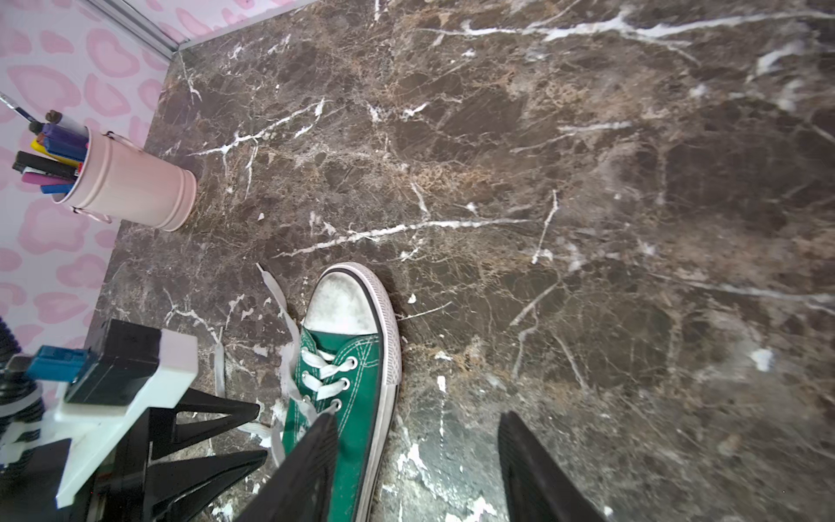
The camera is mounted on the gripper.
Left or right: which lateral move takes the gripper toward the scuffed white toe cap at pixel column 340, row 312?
left
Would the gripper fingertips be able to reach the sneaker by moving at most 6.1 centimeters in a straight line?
No
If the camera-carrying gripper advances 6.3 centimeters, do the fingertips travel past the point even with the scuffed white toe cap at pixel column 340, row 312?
No
